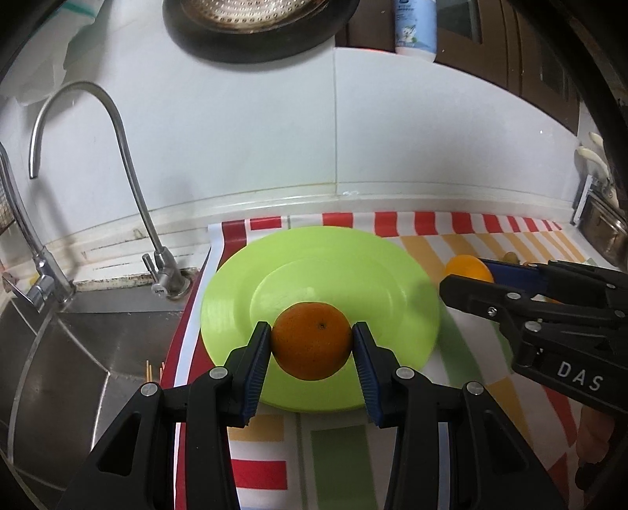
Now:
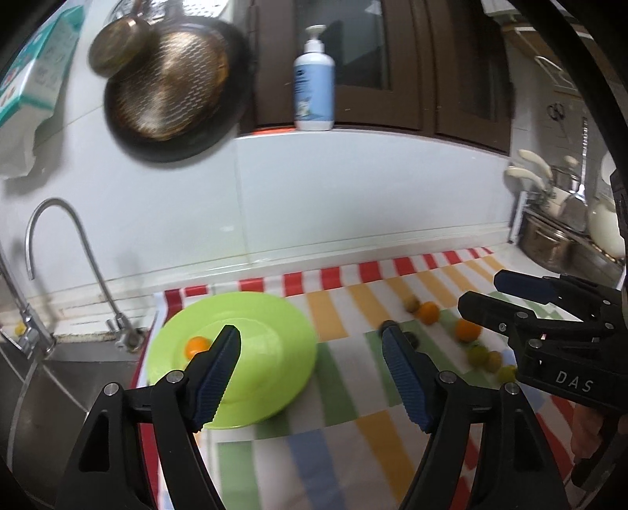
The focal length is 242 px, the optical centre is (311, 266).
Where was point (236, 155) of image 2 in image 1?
[334, 66]
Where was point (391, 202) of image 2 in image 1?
[486, 153]
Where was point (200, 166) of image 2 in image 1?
[290, 72]
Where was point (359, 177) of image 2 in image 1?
[461, 119]
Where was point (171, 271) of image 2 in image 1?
[234, 198]
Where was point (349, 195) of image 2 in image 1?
[450, 135]
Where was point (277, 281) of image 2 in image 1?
[368, 218]
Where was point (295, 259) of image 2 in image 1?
[388, 197]
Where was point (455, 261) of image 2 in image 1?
[533, 229]
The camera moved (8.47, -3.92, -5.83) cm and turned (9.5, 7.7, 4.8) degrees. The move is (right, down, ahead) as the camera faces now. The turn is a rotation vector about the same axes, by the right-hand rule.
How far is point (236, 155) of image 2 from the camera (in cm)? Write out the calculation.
In image 1: (334, 66)
Lens distortion: too large to triangulate
Depth by eye ≈ 30.1 cm
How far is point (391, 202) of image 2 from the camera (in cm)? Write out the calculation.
In image 1: (486, 153)
Lens distortion: too large to triangulate
Depth by eye ≈ 40.4 cm
